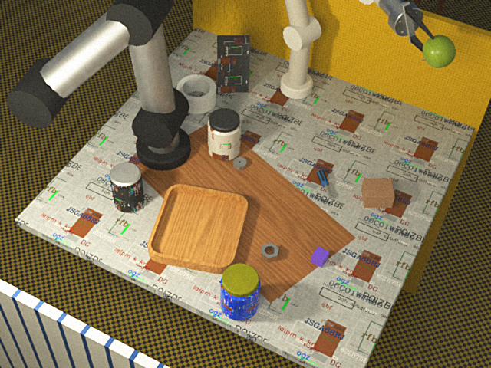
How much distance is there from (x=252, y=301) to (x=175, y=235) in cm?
29.0

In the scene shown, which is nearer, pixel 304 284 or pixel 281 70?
pixel 304 284

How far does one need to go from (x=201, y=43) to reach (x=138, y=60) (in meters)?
0.594

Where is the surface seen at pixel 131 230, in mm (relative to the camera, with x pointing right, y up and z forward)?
(-271, -111, 1740)

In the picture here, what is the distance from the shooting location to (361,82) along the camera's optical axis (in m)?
2.083

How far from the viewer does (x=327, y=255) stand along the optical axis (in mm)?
1685

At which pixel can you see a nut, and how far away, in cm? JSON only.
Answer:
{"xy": [269, 248], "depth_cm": 170.5}

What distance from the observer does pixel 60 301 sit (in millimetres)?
2583

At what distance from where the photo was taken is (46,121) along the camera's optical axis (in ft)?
5.243

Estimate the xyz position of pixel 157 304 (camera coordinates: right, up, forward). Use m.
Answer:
(-0.311, -0.427, 2.586)

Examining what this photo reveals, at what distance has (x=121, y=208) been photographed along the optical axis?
1758mm

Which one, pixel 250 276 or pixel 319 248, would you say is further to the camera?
pixel 319 248

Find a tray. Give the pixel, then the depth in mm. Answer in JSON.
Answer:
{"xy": [198, 228], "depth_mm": 1745}

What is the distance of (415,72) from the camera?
1.969 metres

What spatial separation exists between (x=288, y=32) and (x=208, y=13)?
37.2 cm

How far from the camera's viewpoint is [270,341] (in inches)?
61.43

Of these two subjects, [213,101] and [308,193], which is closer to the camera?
[308,193]

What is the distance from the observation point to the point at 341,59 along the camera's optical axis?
2061mm

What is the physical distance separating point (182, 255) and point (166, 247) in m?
0.045
